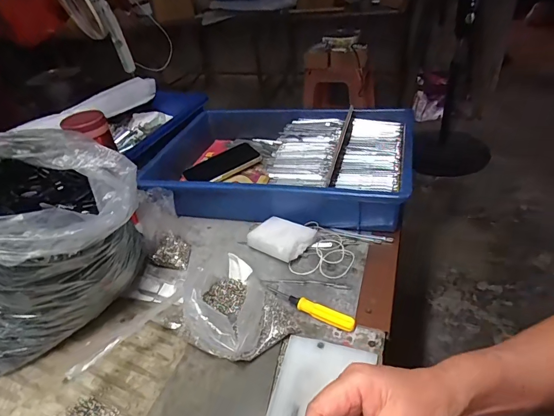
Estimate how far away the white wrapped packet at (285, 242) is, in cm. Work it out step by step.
Edge pixels: (250, 231), (306, 249)
Actual size ~ 8.5 cm
Size in pixels = sqrt((306 - 250)**2 + (249 - 231)**2) = 59 px
Focal length ~ 370 px
Depth = focal length * actual size / size in pixels = 370 * 8.5 / 59 = 53.3 cm
